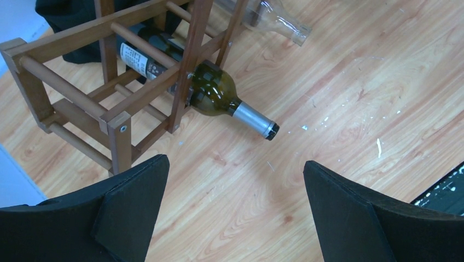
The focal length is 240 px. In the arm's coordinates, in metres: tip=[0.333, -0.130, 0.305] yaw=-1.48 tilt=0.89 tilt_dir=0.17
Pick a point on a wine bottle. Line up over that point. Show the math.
Wine bottle: at (213, 99)
Where the gripper would land: (252, 145)
Error right in the image ≈ -0.053 m
Error up in the image ≈ 0.068 m
Image right, in the arm's axes = (cos(yaw), sin(yaw)) = (cos(-1.48), sin(-1.48)) = (0.091, -0.996)
Image up, in the arm's axes = (-sin(yaw), cos(yaw)) = (0.996, 0.091)
Move = error right × image right + error up × image up = -0.053 × (0.091, -0.996) + 0.068 × (0.996, 0.091) = (0.063, 0.059) m
Goal = tip + move = (0.333, -0.130) + (0.063, 0.059) = (0.396, -0.071) m
Distance to move = √(0.063² + 0.059²) = 0.086 m
Lined up before the move (within 0.02 m)? 0.086 ≥ 0.02, so no
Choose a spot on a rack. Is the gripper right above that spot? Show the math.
Rack: at (65, 109)
Where the gripper would land: (252, 145)
Error right in the image ≈ -0.228 m
Error up in the image ≈ 0.047 m
Image right, in the arm's axes = (cos(yaw), sin(yaw)) = (cos(-1.48), sin(-1.48)) = (0.091, -0.996)
Image up, in the arm's axes = (-sin(yaw), cos(yaw)) = (0.996, 0.091)
Move = error right × image right + error up × image up = -0.228 × (0.091, -0.996) + 0.047 × (0.996, 0.091) = (0.026, 0.231) m
Goal = tip + move = (0.333, -0.130) + (0.026, 0.231) = (0.359, 0.101) m
Distance to move = √(0.026² + 0.231²) = 0.232 m
Lined up (within 0.02 m)? 0.232 ≥ 0.02, so no
